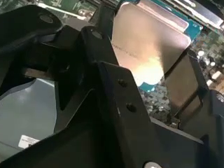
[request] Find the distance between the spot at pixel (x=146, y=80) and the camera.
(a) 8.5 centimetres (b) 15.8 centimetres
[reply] b
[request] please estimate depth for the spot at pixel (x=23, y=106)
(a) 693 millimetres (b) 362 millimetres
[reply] b
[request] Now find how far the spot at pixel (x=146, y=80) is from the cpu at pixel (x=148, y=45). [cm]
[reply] 2.3 centimetres
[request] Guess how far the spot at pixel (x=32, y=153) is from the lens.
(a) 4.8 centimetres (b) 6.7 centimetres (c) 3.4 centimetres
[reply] b
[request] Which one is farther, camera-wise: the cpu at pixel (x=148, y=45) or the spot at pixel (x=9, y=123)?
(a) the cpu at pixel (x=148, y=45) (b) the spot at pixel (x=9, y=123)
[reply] b
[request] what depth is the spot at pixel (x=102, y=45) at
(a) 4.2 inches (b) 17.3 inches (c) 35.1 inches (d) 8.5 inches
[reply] a
